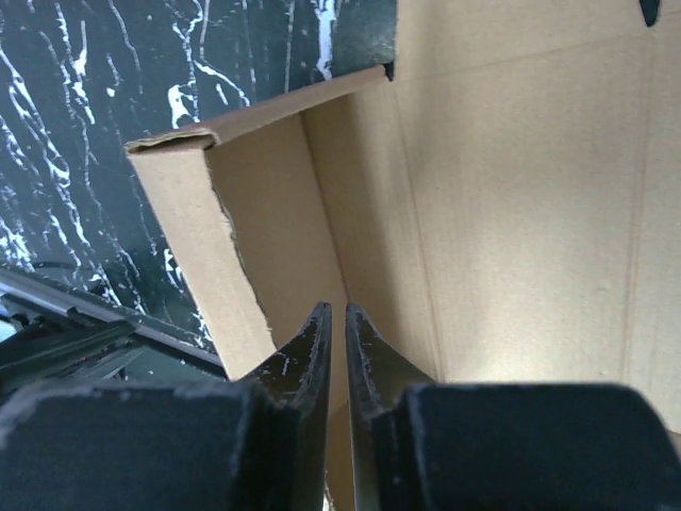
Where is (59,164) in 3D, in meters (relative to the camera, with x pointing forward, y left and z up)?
(0.326, 0.226, 0.075)

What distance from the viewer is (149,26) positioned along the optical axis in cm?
22.1

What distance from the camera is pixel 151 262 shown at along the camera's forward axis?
332 mm

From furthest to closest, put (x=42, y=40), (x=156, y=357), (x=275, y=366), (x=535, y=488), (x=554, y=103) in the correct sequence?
(x=156, y=357) > (x=42, y=40) > (x=554, y=103) > (x=275, y=366) > (x=535, y=488)

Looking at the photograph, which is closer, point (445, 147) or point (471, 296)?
point (445, 147)

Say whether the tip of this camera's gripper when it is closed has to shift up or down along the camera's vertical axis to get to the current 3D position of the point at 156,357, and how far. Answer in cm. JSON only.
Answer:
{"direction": "down", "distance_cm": 7.6}

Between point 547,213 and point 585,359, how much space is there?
78 mm

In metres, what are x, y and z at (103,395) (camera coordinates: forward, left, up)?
(0.034, 0.020, -0.011)

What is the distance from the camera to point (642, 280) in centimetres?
17.1

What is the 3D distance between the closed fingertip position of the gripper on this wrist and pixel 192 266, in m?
0.058

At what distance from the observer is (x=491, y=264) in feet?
0.651

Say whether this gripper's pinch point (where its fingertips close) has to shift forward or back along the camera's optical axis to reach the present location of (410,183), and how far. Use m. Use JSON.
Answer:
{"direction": "forward", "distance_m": 0.048}

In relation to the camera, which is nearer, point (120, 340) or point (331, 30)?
point (331, 30)

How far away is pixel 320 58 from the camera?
0.187 metres

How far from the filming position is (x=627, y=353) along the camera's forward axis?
0.189 meters

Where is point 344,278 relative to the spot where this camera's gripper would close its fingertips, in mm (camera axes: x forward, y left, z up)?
(97, -1, 9)

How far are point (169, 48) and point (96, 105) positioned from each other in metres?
0.085

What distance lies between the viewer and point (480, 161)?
0.177 m

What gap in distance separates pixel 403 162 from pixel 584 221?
0.264 feet

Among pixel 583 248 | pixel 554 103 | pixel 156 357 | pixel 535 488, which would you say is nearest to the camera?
pixel 535 488

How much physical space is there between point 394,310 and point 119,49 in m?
0.219

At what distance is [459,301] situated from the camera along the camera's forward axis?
217 millimetres

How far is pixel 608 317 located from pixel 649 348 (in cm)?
2.2

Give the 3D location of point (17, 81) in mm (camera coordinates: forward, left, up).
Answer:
(297, 236, 129)

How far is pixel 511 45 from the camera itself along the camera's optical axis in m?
0.152

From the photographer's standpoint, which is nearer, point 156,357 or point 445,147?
point 445,147

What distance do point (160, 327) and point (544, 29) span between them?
1.203ft
